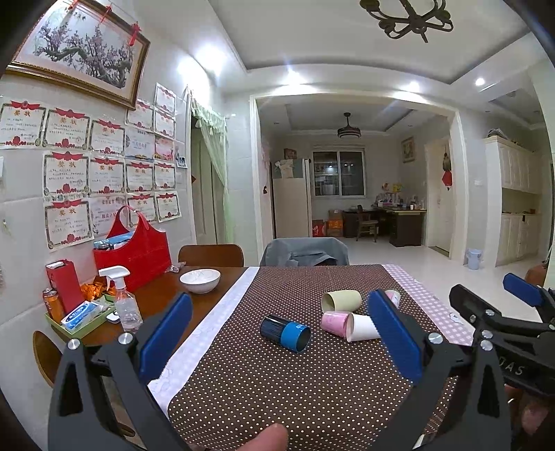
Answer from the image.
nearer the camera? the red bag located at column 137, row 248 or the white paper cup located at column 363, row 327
the white paper cup
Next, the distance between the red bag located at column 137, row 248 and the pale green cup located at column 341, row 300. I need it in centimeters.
86.1 centimeters
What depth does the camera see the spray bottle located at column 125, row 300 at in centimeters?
43.9 centimeters
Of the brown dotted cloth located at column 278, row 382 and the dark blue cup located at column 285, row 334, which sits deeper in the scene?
the dark blue cup
